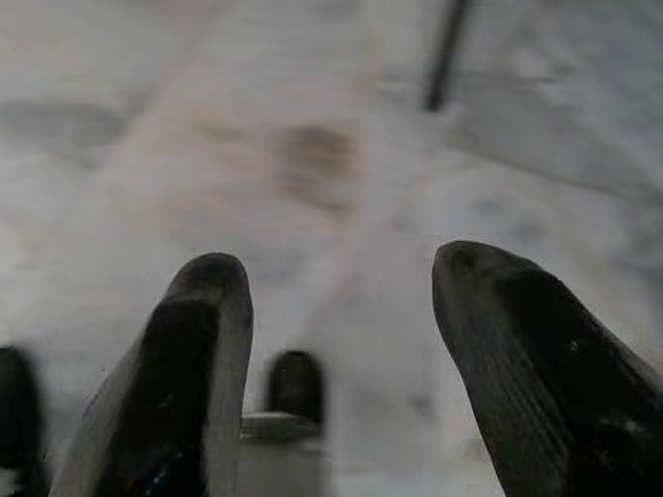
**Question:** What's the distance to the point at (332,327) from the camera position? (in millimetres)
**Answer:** 636 millimetres

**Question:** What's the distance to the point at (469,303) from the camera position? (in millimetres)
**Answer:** 87 millimetres

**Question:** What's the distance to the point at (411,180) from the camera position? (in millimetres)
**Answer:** 672 millimetres

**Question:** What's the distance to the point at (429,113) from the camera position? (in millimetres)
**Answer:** 691 millimetres

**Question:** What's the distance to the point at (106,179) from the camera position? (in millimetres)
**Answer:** 672 millimetres

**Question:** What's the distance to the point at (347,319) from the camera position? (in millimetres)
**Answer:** 637 millimetres

